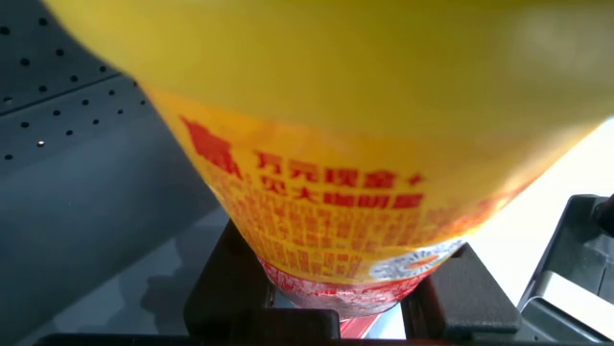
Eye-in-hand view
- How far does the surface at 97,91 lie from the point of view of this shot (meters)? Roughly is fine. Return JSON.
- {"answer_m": 0.30}
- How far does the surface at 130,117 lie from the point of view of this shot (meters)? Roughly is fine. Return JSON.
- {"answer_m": 0.33}
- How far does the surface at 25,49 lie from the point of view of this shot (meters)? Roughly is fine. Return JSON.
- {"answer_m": 0.25}
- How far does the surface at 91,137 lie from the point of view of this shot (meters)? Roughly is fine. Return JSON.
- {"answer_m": 0.31}
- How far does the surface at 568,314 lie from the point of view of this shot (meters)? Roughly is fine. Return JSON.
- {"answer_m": 0.32}
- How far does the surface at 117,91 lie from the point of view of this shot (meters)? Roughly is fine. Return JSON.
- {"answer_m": 0.31}
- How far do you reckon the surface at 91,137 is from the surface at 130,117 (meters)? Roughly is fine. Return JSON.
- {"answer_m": 0.04}
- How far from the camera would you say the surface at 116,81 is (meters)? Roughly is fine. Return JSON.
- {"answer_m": 0.31}
